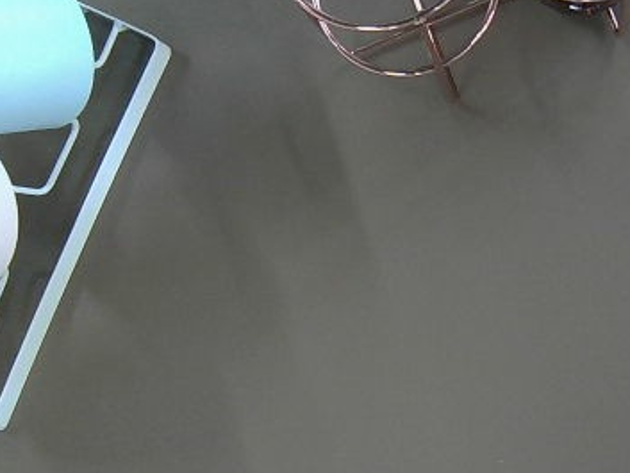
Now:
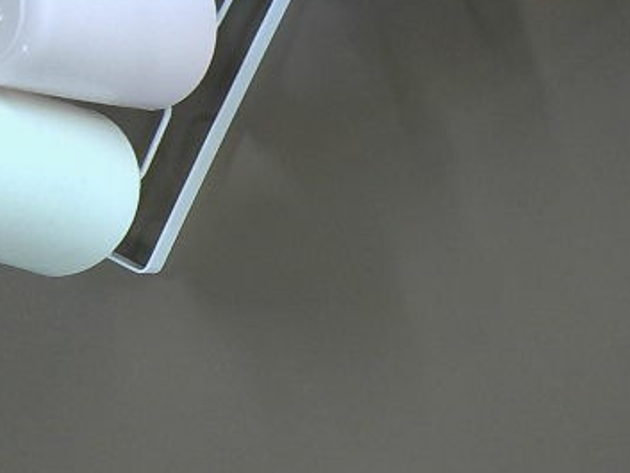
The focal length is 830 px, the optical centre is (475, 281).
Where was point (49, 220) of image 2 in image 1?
out of view
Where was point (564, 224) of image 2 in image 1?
[393, 367]
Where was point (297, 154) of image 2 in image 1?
[134, 305]
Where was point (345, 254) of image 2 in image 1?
[183, 403]
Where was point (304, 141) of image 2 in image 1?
[141, 293]
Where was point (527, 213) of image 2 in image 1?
[356, 358]
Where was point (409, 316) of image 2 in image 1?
[247, 463]
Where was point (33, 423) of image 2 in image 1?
out of view
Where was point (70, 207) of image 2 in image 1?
out of view
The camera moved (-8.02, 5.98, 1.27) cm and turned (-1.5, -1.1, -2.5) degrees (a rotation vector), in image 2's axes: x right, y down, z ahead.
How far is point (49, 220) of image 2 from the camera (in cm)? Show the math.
Same point in image 1: out of view, so can't triangulate
Depth ≈ 32.3 cm
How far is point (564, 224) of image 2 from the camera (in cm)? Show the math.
Same point in image 1: (393, 367)
Lens distortion: small
Without the rotation = (393, 367) rotated by (1.5, 1.1, 2.5) degrees = (406, 342)
Disparity in x = 406 − 564 = -158 px
Pixels from centre = 406 − 475 = -69 px
Depth = (focal length × move right − pixels from centre × move ahead) / disparity = (830 × (-8.02) − (-69) × 1.27) / (-158) = (-6656.6 − (-87.63)) / (-158) = -6568.97 / (-158) = 41.6 cm
